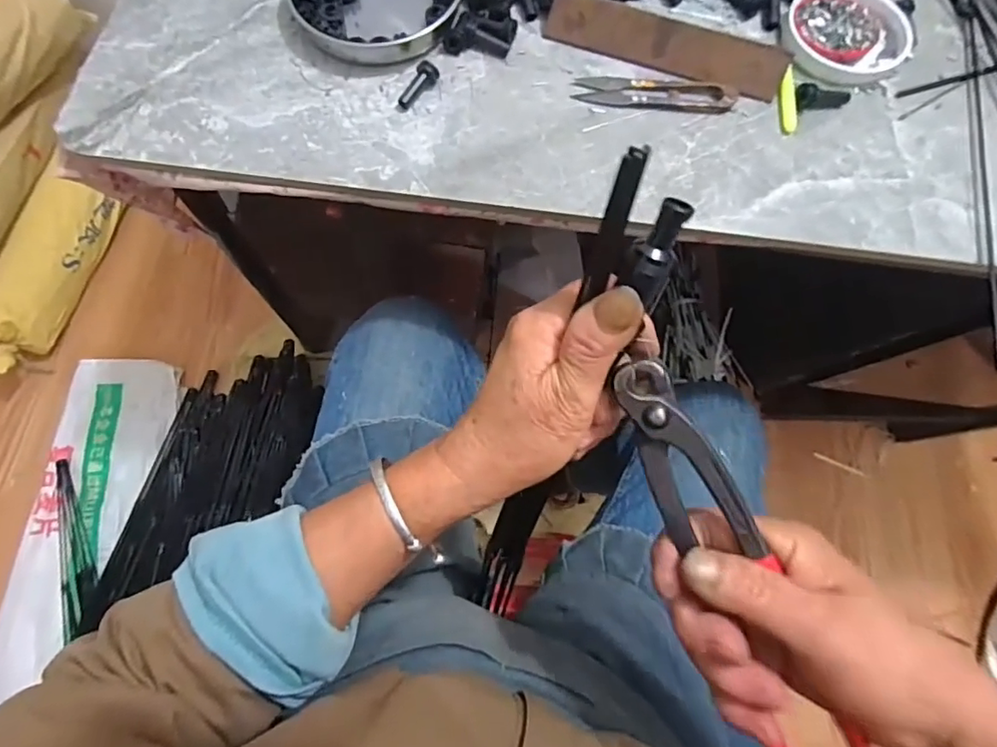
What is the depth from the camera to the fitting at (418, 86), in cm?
41.9
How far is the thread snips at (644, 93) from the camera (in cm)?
41.7
